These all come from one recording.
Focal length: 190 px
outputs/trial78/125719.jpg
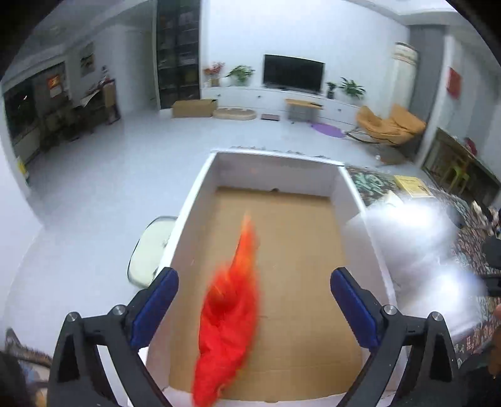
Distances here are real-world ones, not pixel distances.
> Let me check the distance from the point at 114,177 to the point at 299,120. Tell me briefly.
2.49 meters or so.
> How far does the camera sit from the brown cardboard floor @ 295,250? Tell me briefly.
Approximately 0.36 meters.
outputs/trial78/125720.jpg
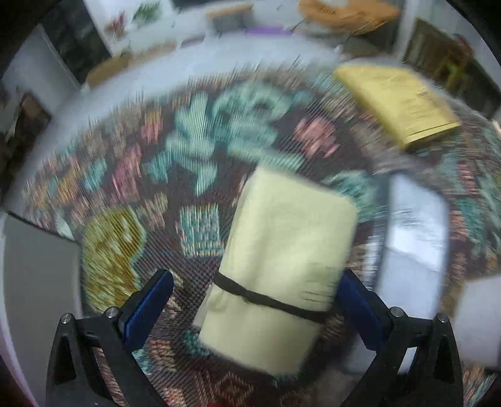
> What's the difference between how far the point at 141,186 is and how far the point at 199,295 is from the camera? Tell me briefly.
Approximately 0.03 meters.
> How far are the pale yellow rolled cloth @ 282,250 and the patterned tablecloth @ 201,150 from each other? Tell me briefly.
Close to 0.11 meters.
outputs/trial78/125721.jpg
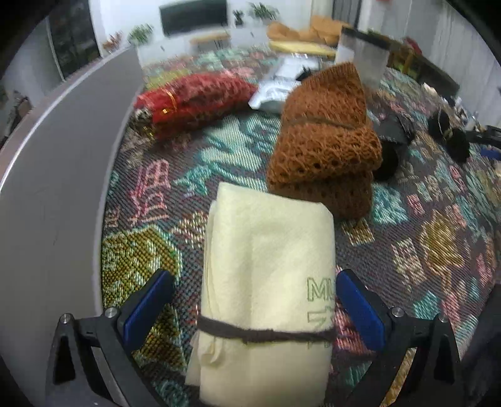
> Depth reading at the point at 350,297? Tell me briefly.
Roughly 0.09 meters.
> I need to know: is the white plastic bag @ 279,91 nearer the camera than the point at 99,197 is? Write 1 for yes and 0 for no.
0
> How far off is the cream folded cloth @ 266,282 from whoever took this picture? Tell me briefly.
Roughly 0.09 meters.
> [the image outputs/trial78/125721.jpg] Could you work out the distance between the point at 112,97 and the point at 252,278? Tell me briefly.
Close to 0.25 meters.
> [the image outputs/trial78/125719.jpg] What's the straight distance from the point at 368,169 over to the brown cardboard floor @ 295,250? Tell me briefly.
About 0.49 meters, straight-line.
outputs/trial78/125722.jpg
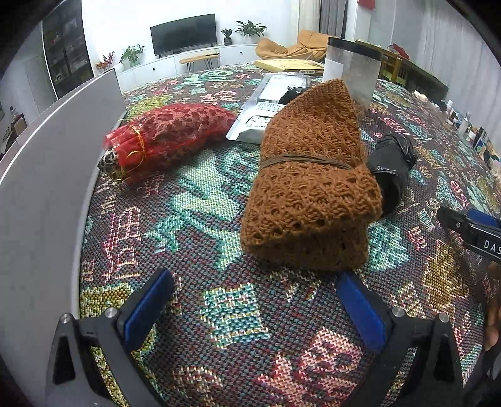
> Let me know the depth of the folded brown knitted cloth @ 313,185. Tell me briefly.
About 0.09 meters from the camera.
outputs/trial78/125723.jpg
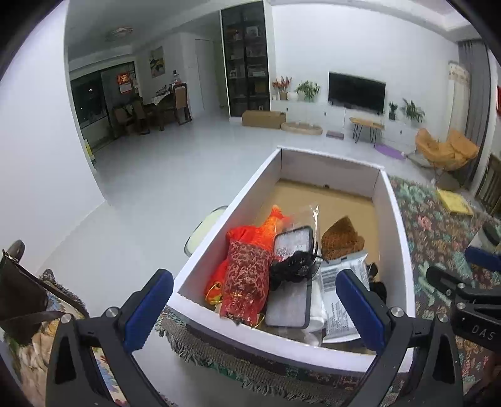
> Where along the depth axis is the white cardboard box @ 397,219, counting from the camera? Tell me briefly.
Roughly 0.31 meters.
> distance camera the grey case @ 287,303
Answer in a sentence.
The depth is 0.28 meters.
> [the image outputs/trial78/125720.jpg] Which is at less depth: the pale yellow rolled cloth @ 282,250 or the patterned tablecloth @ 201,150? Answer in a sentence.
The pale yellow rolled cloth is closest.
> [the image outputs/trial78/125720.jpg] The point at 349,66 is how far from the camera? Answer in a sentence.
It's 0.16 meters away.
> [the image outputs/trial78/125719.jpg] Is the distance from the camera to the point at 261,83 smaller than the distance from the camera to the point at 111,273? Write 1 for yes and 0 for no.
0
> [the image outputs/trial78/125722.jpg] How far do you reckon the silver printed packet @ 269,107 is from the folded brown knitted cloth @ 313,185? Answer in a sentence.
I'd say 0.15 meters.
